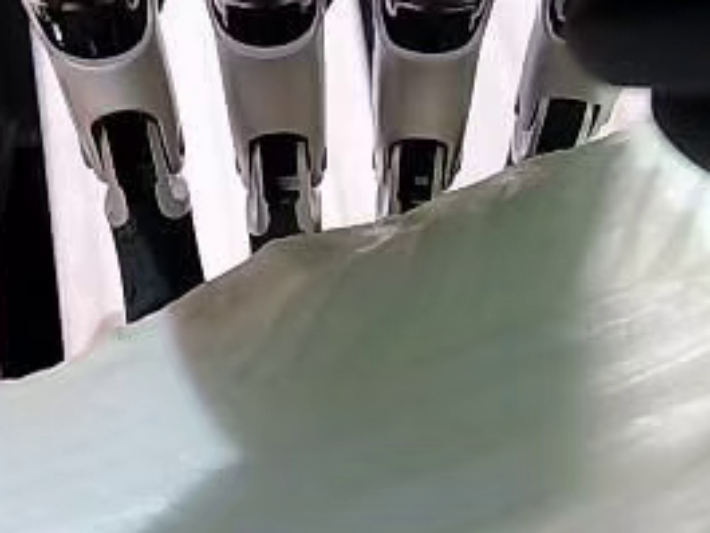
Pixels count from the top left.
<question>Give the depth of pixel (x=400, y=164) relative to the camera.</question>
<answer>0.141 metres</answer>
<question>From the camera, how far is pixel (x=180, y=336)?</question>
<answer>0.111 metres</answer>
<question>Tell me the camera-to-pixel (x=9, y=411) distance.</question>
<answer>0.112 metres</answer>
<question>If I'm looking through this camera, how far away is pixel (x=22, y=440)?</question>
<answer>0.107 metres</answer>
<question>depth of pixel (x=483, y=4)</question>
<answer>0.120 metres</answer>
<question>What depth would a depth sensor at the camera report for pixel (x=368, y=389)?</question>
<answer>0.106 metres</answer>
